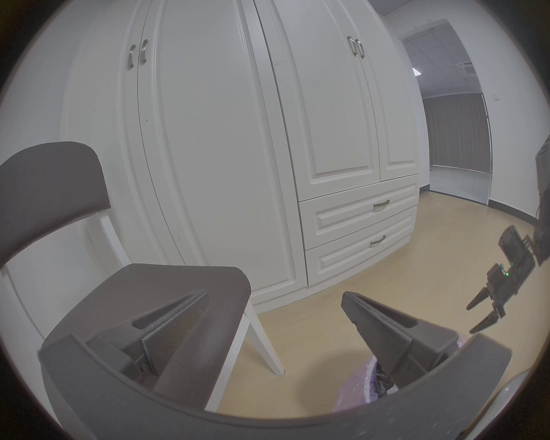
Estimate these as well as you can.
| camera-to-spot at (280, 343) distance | 442 millimeters. |
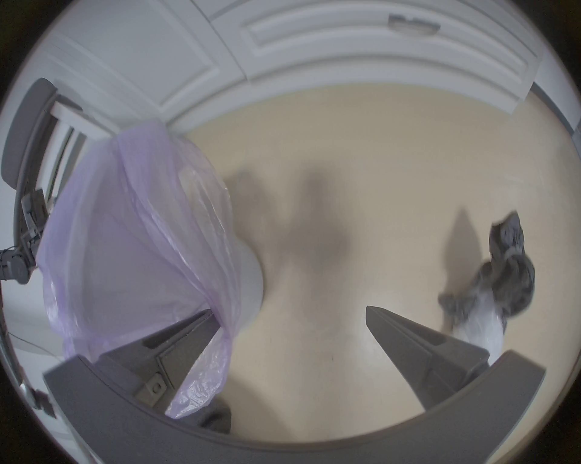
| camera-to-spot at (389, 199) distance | 215 millimeters. |
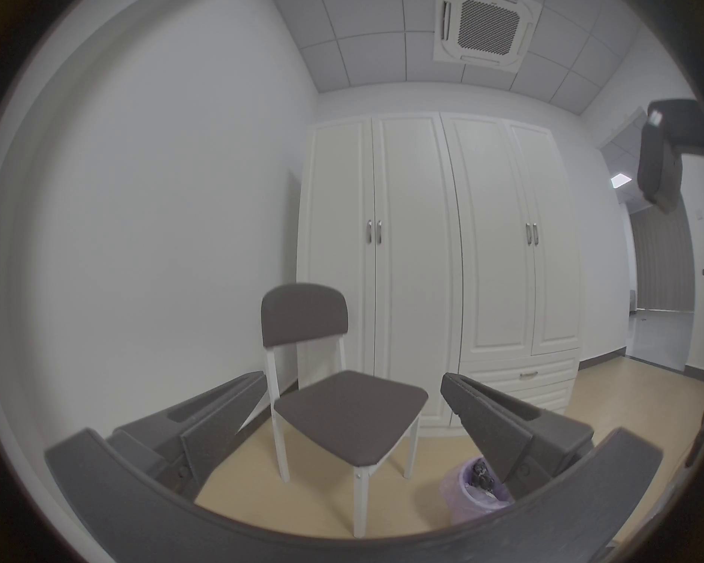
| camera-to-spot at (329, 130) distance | 949 millimeters. |
